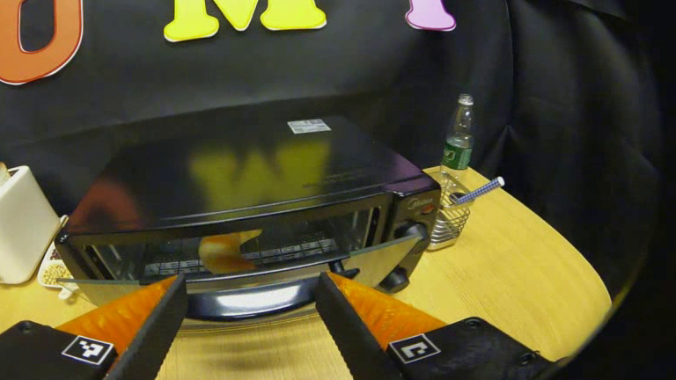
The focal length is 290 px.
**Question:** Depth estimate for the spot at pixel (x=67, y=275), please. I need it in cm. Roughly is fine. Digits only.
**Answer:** 25

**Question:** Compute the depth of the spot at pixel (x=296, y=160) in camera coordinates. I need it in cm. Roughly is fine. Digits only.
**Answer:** 26

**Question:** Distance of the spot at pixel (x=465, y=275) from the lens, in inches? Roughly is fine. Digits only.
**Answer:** 14

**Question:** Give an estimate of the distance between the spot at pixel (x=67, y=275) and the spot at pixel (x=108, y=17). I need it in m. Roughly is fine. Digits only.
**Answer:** 0.55

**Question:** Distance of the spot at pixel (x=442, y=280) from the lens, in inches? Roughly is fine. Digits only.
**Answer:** 14

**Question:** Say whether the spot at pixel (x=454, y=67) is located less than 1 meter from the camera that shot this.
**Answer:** yes

